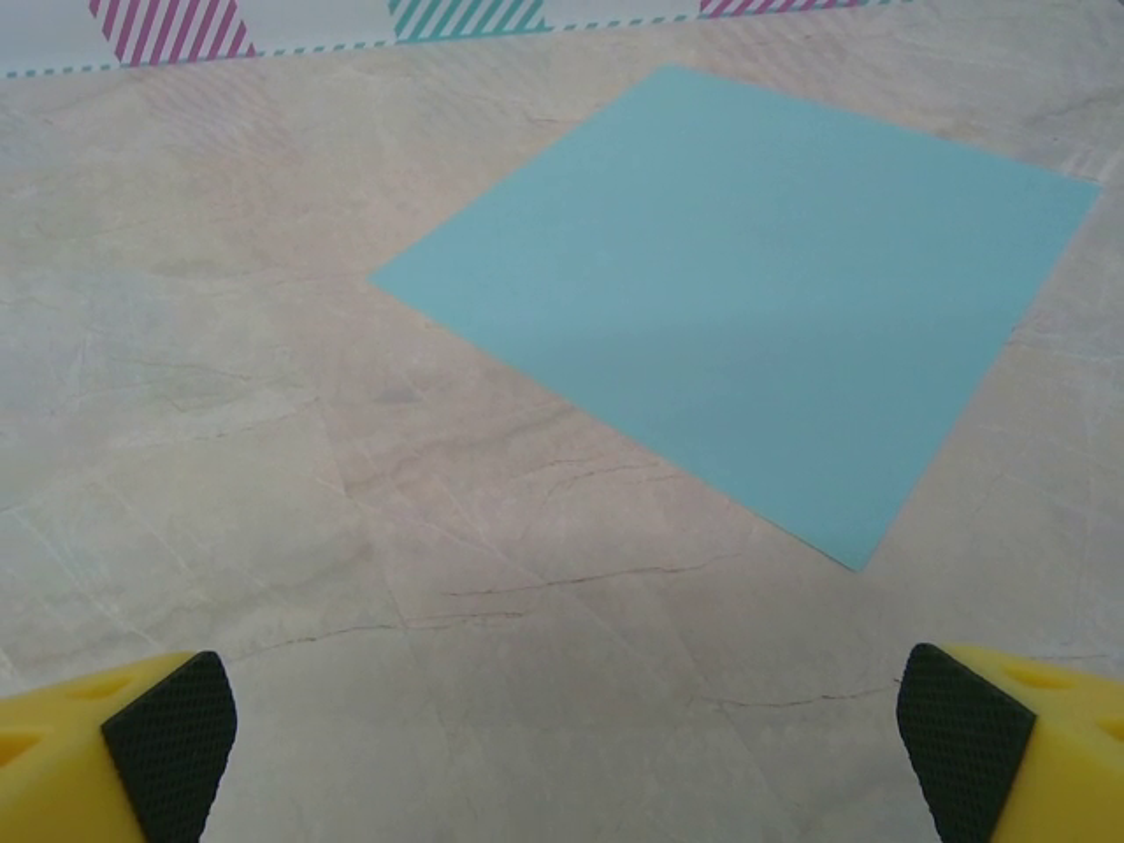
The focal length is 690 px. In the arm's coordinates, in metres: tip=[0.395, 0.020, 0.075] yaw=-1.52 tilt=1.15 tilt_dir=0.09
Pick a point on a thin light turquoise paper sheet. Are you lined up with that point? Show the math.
Thin light turquoise paper sheet: pixel (775, 285)
Where the gripper would land if lowered straight down: (590, 794)
Error right in the image ≈ 0.068 m
Error up in the image ≈ 0.153 m
Image right, in the arm's axes = (cos(yaw), sin(yaw)) = (cos(-1.52), sin(-1.52)) = (0.051, -0.999)
Image up, in the arm's axes = (-sin(yaw), cos(yaw)) = (0.999, 0.051)
Move = error right × image right + error up × image up = 0.068 × (0.051, -0.999) + 0.153 × (0.999, 0.051) = (0.156, -0.060) m
New position = tip + move = (0.395, 0.020) + (0.156, -0.060) = (0.551, -0.040) m
Length of the move = √(0.156² + (-0.060)²) = 0.167 m
Lined up (within 0.02 m)? 0.167 ≥ 0.02, so no
